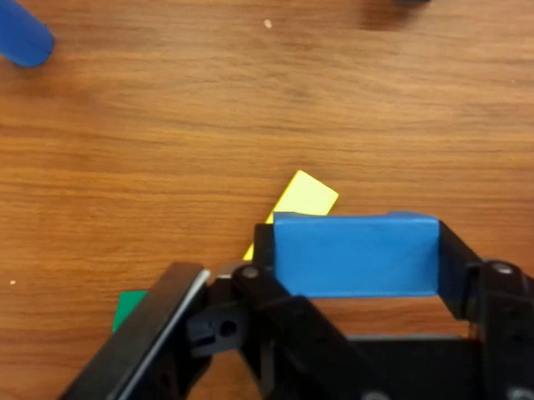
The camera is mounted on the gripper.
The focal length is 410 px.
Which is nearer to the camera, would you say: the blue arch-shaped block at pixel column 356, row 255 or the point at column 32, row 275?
The blue arch-shaped block at pixel column 356, row 255
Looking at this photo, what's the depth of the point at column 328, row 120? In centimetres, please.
26.7 centimetres
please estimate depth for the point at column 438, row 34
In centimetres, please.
26.6 centimetres
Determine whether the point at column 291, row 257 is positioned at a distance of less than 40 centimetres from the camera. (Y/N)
Y
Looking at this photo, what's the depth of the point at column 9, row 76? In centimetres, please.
26.7 centimetres
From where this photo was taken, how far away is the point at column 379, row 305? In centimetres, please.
26.8 centimetres
